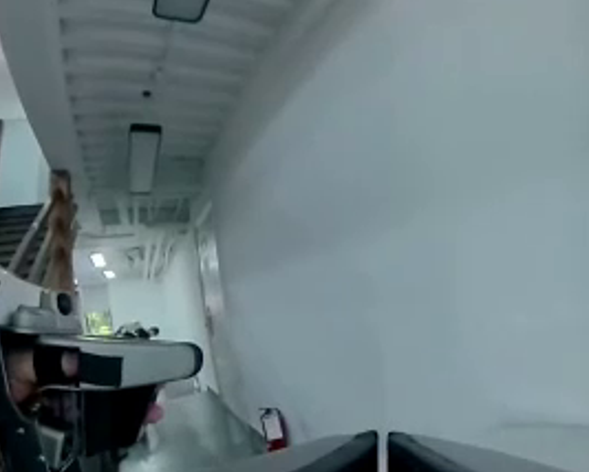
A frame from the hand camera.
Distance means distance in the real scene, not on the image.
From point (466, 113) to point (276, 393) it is 77 inches.
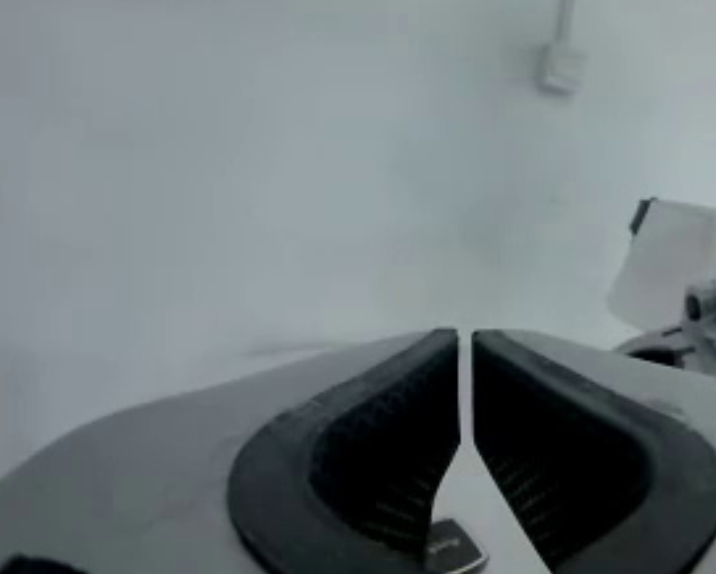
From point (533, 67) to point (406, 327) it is 22 inches.
